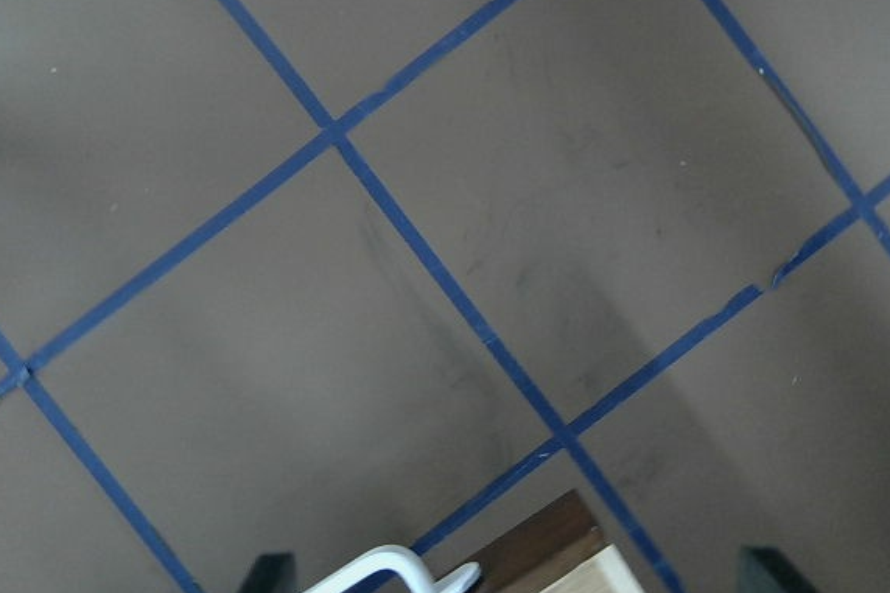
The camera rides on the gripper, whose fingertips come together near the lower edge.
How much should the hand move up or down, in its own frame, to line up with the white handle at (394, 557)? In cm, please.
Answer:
Move 6.7 cm down.
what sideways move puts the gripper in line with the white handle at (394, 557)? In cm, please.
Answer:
4.0 cm left or so.
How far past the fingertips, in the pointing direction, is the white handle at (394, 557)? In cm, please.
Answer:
Approximately 14.7 cm.
